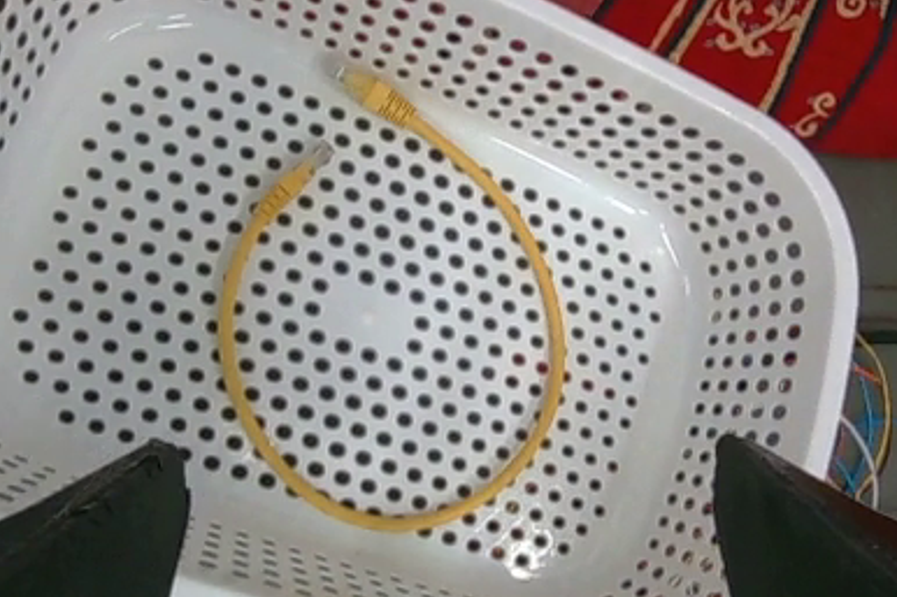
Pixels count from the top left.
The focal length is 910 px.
(1) With respect to the gripper, is the white basket @ x=98, y=82 located on the left or on the right?
Solution: left
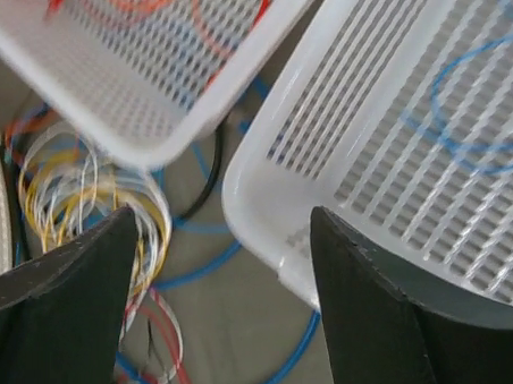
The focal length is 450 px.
(2) With respect to the gripper, is the white basket @ x=128, y=84 located on the left or on the right?
Solution: left
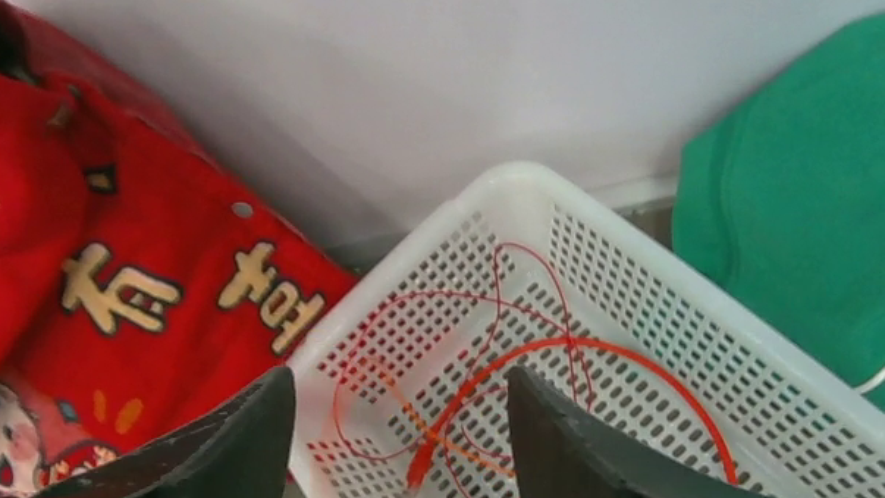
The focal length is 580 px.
(3) With respect to the gripper, is the white basket @ x=805, y=439 located on the left or on the right?
Solution: right
